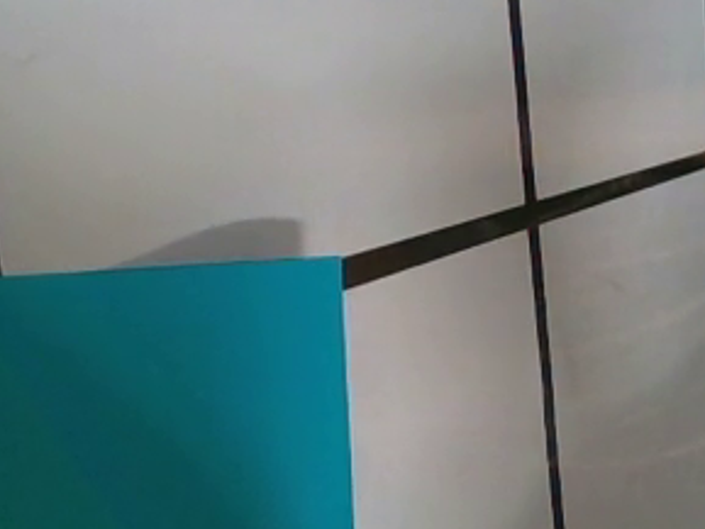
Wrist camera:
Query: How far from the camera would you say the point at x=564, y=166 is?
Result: 16.9 centimetres
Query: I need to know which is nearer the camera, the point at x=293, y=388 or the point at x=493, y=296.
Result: the point at x=293, y=388
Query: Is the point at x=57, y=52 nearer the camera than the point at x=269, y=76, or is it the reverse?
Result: the point at x=57, y=52
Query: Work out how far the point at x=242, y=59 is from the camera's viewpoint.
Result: 10.5 centimetres
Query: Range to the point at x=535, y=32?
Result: 16.1 centimetres
